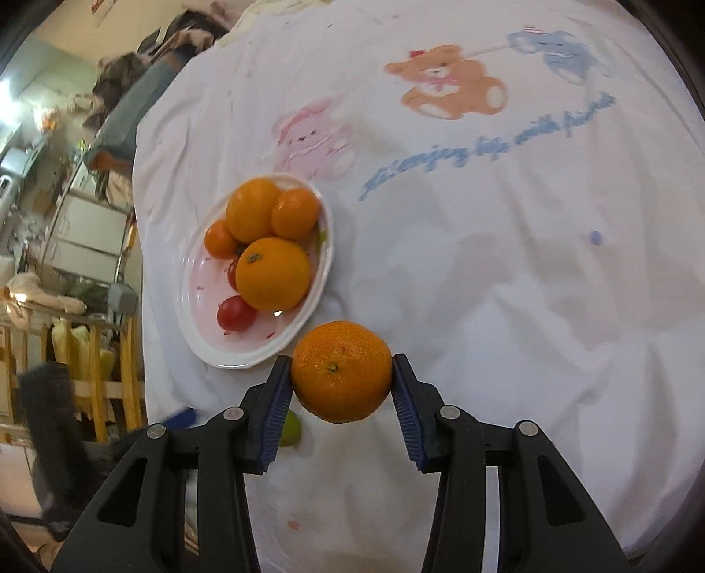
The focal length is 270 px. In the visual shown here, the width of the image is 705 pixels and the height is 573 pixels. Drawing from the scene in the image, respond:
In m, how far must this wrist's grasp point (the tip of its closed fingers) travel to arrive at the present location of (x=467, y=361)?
0.079

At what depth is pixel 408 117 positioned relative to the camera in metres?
0.199

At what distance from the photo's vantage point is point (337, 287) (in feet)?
0.677

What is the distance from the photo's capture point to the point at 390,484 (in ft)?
0.482

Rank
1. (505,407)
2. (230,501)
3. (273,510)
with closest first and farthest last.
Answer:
(230,501) < (505,407) < (273,510)

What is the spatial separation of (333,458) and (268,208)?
0.211 meters

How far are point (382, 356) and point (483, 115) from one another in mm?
214

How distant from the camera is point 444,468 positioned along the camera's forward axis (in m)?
0.060

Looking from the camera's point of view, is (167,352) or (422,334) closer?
(422,334)

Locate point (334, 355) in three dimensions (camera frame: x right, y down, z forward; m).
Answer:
(-0.003, 0.024, 0.103)

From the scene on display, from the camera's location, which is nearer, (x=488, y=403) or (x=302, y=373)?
(x=302, y=373)

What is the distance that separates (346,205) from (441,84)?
161 millimetres

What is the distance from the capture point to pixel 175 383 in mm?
260

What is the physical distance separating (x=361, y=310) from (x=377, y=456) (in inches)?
4.10

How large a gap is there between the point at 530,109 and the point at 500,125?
39mm

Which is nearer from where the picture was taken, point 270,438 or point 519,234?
point 270,438

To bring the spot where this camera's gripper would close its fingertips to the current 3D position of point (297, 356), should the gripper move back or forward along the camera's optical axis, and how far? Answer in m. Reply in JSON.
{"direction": "back", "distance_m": 0.019}

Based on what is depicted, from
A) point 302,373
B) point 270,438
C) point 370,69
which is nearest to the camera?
point 270,438

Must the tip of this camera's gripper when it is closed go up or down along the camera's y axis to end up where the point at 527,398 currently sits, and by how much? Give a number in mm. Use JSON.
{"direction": "down", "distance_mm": 25}

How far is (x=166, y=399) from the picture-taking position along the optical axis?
0.854 feet

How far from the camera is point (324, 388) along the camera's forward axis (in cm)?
10.0

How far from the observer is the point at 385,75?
0.223 m

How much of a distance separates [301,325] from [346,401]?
0.102 meters

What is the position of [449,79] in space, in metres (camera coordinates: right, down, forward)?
(0.105, -0.210, 0.189)

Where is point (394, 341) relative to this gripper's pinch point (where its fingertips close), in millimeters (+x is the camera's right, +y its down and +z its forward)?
(33, -5, 45)

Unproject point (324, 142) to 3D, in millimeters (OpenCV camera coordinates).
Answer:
(-17, -154, 246)

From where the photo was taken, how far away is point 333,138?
242mm
